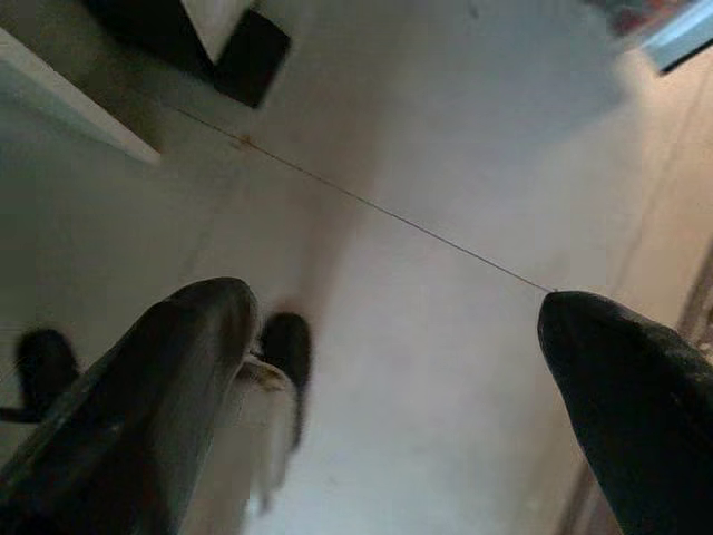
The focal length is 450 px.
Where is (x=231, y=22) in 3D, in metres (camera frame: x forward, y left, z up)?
(0.543, 0.151, 0.288)

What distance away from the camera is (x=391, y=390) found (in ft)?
2.004

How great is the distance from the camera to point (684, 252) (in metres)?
0.653

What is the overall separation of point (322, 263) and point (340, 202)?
86 mm

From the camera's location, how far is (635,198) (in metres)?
0.649

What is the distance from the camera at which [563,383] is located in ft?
0.303

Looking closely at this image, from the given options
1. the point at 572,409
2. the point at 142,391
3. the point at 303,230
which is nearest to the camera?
the point at 142,391

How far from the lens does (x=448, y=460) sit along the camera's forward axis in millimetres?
618

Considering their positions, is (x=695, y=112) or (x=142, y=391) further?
(x=695, y=112)

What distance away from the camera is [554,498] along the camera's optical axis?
2.072 ft

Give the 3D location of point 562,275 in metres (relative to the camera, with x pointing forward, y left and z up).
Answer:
(0.635, -0.289, -0.019)

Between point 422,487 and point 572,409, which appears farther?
point 422,487

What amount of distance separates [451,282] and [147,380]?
0.580 meters

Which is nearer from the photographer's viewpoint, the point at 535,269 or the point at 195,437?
the point at 195,437

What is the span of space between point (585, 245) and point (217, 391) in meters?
0.660

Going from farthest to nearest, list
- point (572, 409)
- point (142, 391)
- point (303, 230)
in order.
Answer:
point (303, 230) → point (572, 409) → point (142, 391)

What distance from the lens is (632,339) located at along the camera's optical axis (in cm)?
7.3

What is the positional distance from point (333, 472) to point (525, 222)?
431 millimetres

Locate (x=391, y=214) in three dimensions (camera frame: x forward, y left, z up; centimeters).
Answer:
(61.6, -4.7, 6.5)

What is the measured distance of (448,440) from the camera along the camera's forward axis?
24.30 inches

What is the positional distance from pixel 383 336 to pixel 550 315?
1.714ft

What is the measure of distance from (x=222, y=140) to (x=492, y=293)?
42.3 centimetres

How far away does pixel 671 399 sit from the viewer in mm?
63
